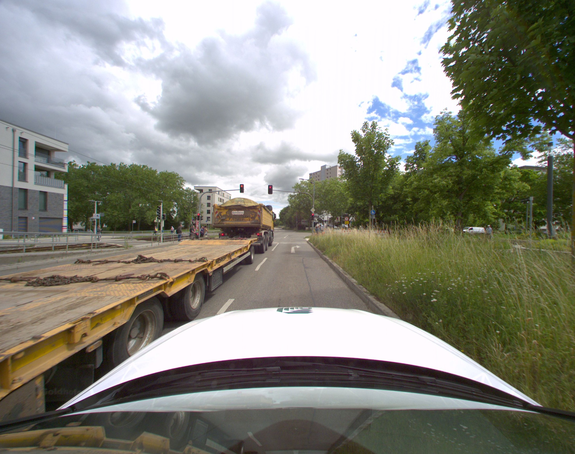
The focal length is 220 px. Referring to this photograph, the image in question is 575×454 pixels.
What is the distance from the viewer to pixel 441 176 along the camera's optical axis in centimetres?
1712

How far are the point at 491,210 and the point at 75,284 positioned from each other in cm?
2792

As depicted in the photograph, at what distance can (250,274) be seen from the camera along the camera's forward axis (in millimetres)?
6793

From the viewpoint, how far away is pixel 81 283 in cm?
244

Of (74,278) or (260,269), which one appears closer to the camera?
(74,278)

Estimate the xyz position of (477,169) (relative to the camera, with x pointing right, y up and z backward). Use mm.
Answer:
(14447, 4280, -16706)

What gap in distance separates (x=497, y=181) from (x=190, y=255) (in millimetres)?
21249

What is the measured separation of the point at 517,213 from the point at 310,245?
156ft

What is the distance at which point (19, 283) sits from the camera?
240cm

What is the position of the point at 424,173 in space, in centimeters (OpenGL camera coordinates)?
(1187, 461, -1924)

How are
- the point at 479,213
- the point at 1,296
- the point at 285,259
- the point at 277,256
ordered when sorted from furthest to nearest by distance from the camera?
the point at 479,213 > the point at 277,256 > the point at 285,259 > the point at 1,296

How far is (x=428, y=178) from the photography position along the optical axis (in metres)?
18.0

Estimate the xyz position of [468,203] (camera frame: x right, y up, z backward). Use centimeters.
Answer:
(1677, 206, -2038)

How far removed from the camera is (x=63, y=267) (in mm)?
3380

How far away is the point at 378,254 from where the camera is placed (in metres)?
5.82

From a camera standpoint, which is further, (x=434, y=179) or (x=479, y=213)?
(x=479, y=213)

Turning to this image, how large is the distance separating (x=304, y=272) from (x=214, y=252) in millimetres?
3267

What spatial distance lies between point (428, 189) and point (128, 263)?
21060 mm

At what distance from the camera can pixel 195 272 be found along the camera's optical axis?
3.48 metres

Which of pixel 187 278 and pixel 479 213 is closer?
pixel 187 278

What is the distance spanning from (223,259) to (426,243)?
6.15 m

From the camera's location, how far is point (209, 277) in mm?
4274

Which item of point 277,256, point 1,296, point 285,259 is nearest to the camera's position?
point 1,296
